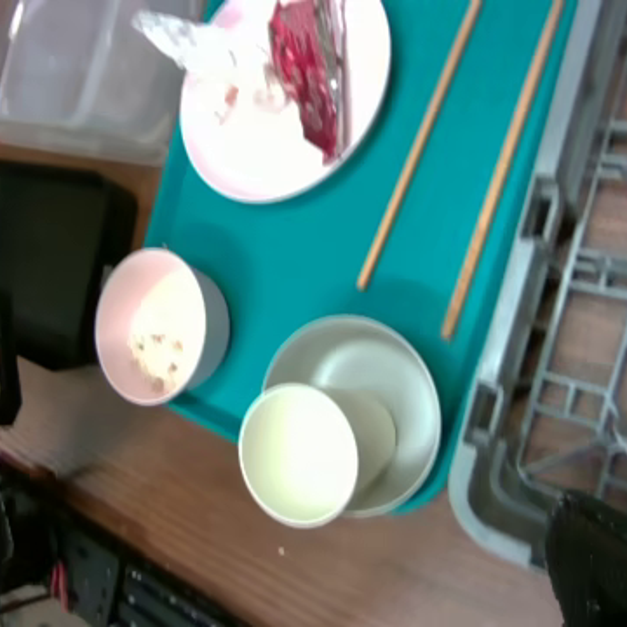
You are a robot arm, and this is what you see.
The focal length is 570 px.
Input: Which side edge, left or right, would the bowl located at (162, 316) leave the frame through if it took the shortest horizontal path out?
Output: left
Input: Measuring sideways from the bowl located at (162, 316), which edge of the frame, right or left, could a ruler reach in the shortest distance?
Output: left
